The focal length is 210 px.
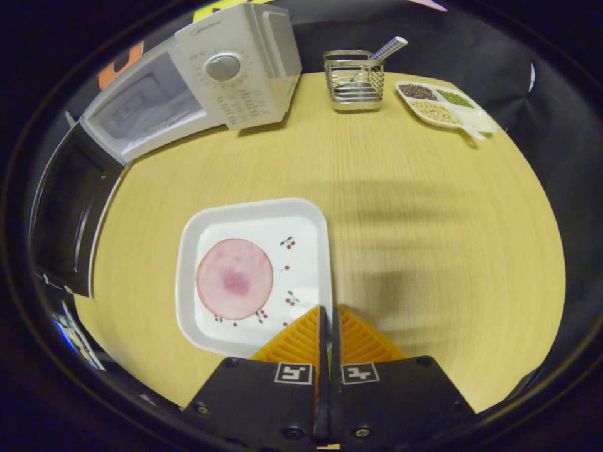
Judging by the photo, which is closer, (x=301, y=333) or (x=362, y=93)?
(x=301, y=333)

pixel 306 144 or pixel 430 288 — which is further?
pixel 306 144

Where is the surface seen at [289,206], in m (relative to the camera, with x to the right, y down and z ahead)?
(-0.011, -0.020, 0.183)

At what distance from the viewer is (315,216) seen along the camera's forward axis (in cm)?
17.8

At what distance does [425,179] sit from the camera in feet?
0.591

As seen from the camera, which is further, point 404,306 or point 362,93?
point 362,93

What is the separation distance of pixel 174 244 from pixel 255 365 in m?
0.206

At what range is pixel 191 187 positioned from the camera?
0.810 feet

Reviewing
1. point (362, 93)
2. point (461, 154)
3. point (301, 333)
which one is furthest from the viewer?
point (362, 93)

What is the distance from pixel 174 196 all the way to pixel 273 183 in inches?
6.29

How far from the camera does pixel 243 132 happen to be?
0.271 m

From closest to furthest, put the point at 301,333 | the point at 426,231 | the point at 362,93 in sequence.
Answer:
1. the point at 301,333
2. the point at 426,231
3. the point at 362,93

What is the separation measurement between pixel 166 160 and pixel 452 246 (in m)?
0.455

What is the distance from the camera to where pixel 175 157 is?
29.3cm

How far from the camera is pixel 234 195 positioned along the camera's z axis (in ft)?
0.725

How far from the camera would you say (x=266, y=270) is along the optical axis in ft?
0.564

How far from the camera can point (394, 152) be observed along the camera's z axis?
20.1cm

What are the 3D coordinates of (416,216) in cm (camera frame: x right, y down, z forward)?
(10.7, -1.0, 16.7)

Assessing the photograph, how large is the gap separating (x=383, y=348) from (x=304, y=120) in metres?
0.302

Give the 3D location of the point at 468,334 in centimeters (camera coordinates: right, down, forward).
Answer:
(14.9, 11.3, 10.9)

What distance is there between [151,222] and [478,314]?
422 millimetres

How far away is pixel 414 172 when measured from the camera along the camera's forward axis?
18.6cm

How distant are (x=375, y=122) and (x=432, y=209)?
0.516ft
